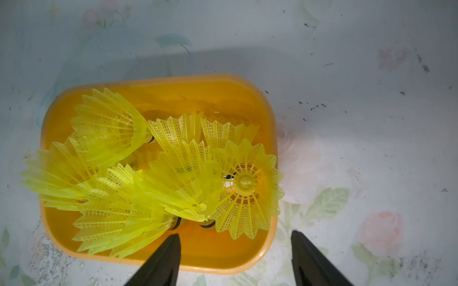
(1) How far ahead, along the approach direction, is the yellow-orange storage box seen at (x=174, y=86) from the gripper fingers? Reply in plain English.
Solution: The yellow-orange storage box seen at (x=174, y=86) lies ahead of the gripper tips, along the gripper axis, by 4.0 in.
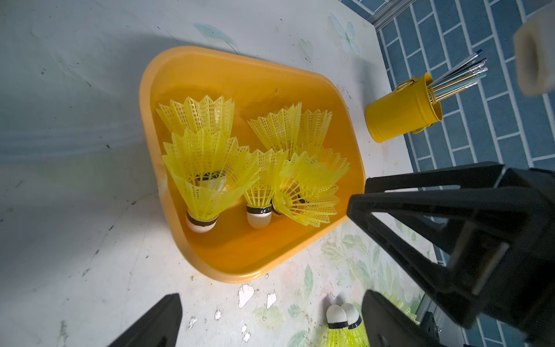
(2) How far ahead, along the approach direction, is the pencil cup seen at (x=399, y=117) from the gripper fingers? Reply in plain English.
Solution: The pencil cup seen at (x=399, y=117) lies ahead of the gripper tips, along the gripper axis, by 13.9 in.
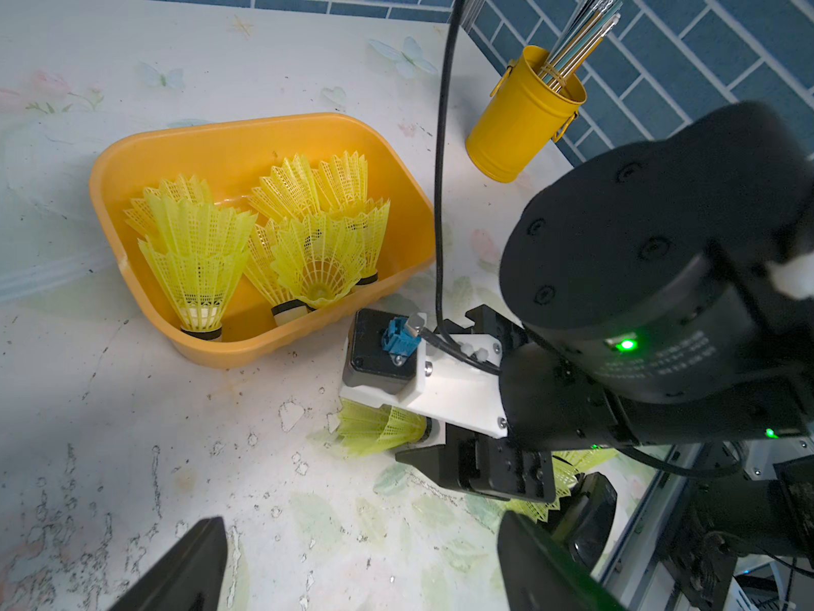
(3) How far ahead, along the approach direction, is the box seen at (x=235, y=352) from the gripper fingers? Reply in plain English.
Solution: The box seen at (x=235, y=352) lies ahead of the gripper tips, along the gripper axis, by 4.4 in.
